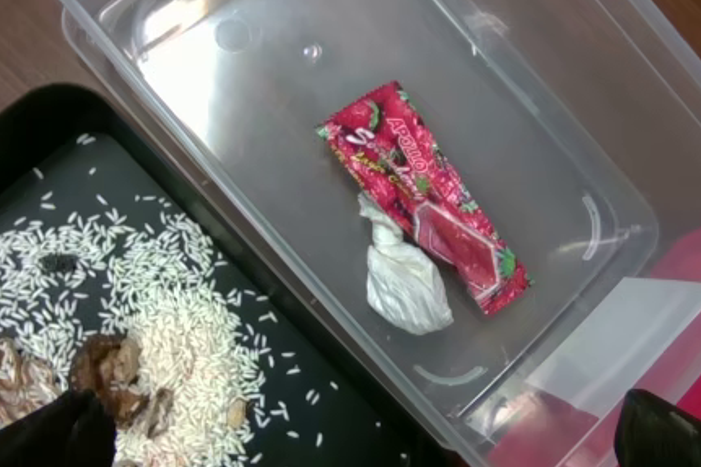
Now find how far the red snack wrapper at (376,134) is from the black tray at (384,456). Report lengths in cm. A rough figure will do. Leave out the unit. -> 17
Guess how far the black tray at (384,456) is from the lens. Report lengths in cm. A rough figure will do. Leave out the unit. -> 28
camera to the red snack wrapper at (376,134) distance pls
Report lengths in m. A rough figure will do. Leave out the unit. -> 0.28
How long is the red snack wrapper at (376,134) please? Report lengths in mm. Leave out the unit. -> 134
